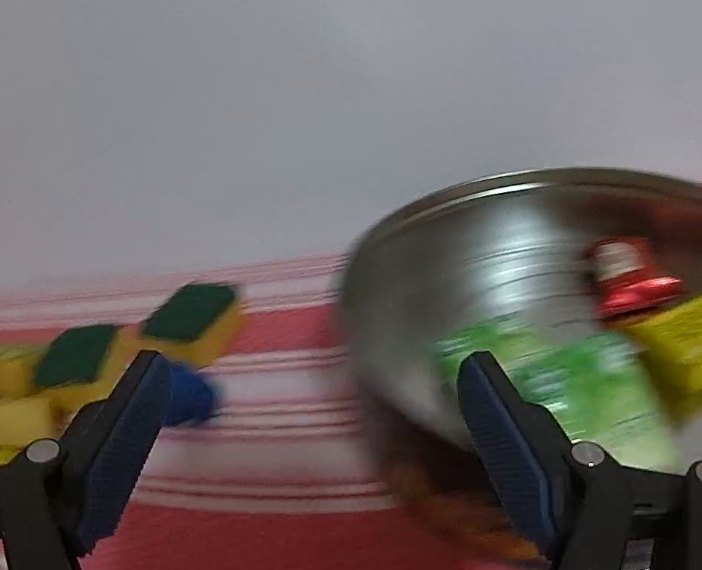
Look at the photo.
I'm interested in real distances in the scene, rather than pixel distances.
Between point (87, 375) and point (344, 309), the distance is 16.4 cm.
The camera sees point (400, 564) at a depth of 15.9 cm.
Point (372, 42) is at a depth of 32.6 cm.
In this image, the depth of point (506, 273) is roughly 30.8 cm.
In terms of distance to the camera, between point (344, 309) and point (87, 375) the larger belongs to point (87, 375).
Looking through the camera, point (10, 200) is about 38.1 cm away.
